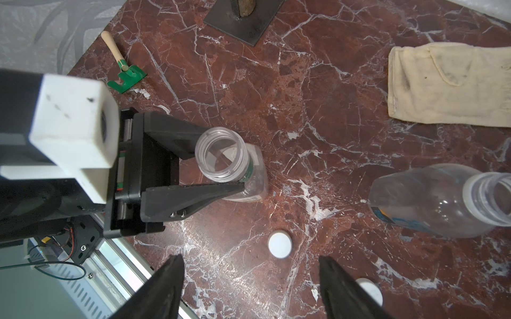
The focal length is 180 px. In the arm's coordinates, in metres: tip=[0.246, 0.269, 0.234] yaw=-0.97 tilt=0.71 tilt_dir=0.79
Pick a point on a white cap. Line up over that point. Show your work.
White cap: pixel (279, 240)
Where the gripper would land: (271, 223)
Gap right in the image ≈ 0.013 m
Gap up in the image ≈ -0.025 m
Image right, in the arm's axes = (cos(yaw), sin(yaw)) = (cos(-0.97), sin(-0.97)) = (0.565, -0.825)
Image up, in the arm's axes = (-sin(yaw), cos(yaw)) = (0.825, 0.565)
Move = gap right × image right + gap up × image up = 0.013 × (0.565, -0.825) + (-0.025) × (0.825, 0.565) = (-0.013, -0.025) m
New position = tip + move = (0.246, 0.269) + (-0.013, -0.025) = (0.233, 0.244) m
Distance to move = √((-0.013)² + (-0.025)²) = 0.028 m
Already lined up (within 0.02 m)? 0.028 ≥ 0.02, so no
